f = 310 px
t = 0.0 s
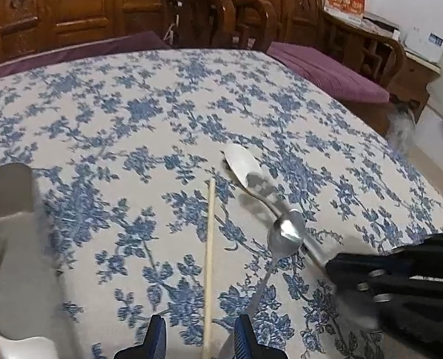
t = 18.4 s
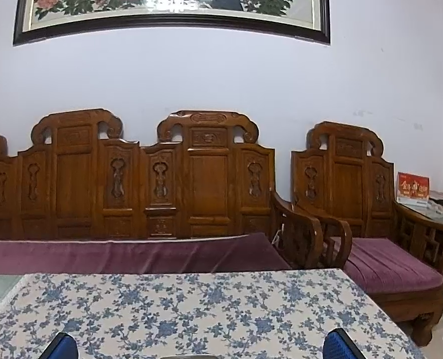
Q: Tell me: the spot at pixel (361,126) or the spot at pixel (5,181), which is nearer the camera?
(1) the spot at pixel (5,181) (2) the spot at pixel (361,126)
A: 1
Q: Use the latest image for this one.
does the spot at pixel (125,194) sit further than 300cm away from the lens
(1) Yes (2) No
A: 2
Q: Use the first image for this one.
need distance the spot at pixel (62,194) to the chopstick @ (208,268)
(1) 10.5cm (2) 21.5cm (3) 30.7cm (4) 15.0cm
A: 4
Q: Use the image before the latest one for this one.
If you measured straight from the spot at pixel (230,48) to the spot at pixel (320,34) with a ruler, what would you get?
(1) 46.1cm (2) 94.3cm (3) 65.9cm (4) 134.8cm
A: 2
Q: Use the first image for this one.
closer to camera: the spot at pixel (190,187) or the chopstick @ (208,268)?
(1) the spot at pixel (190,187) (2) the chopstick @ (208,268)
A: 2
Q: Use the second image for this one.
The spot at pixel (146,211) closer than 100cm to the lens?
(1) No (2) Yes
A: 1
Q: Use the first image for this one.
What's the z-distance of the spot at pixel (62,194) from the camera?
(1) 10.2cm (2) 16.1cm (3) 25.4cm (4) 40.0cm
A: 3
